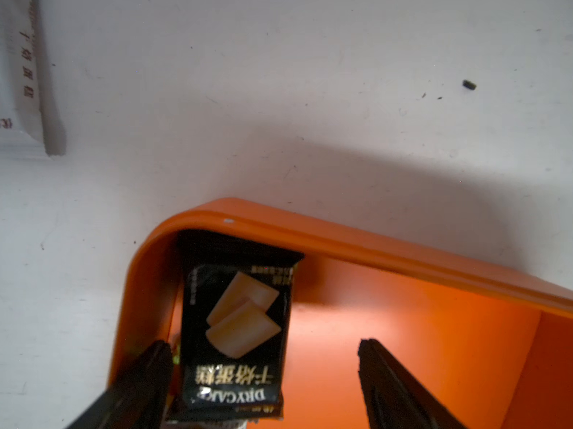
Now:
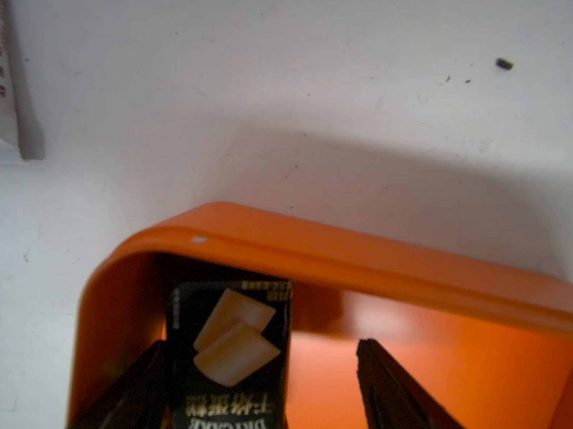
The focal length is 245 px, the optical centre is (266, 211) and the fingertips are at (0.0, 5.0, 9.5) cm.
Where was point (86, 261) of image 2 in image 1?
[101, 251]
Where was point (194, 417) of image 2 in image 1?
[202, 385]
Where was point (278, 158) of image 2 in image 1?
[279, 159]
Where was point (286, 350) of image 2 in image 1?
[286, 327]
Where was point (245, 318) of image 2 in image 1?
[253, 298]
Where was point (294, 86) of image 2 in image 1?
[293, 96]
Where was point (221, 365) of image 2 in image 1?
[229, 339]
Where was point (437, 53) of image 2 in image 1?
[414, 74]
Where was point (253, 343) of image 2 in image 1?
[258, 320]
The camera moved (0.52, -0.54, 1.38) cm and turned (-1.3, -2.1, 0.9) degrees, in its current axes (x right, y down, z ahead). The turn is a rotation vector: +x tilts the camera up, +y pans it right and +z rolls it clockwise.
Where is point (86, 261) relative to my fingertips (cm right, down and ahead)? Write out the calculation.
Match in image 1: (101, 251)
Lens distortion: small
With the camera's turn undone = (101, 251) rotated by (1.3, 2.1, -0.9) degrees = (115, 247)
Parallax in x = 115 - 86 = 29 px
Pixels from centre = 115 - 266 = -151 px
Depth = (focal length * move right - pixels from centre * move ahead) / parallax = (245 * 0.52 - (-151) * 1.38) / 29 = (127.4 - (-208.38)) / 29 = 335.78 / 29 = 11.6 cm
Right of the camera ~ -8.5 cm
Down from the camera ~ 2.2 cm
Offset = (right, down, depth) - fingertips = (-8.5, 2.2, 11.6) - (0.0, 5.0, 9.5) = (-8.5, -2.8, 2.1) cm
Would closing now pinch that exact spot? no
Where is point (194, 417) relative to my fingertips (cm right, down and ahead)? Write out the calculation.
Match in image 1: (202, 385)
Lens distortion: small
With the camera's turn undone = (202, 385) rotated by (1.3, 2.1, -0.9) degrees = (215, 376)
Parallax in y = 376 - 417 = -41 px
Pixels from centre = 376 - 211 = 165 px
Depth = (focal length * move down - pixels from centre * move ahead) / parallax = (245 * (-0.54) - 165 * 1.38) / (-41) = (-132.3 - 227.7) / (-41) = -360 / (-41) = 8.8 cm
Right of the camera ~ -2.6 cm
Down from the camera ~ 7.0 cm
Offset = (right, down, depth) - fingertips = (-2.6, 7.0, 8.8) - (0.0, 5.0, 9.5) = (-2.6, 2.0, -0.7) cm
Would closing now pinch that exact spot? maybe
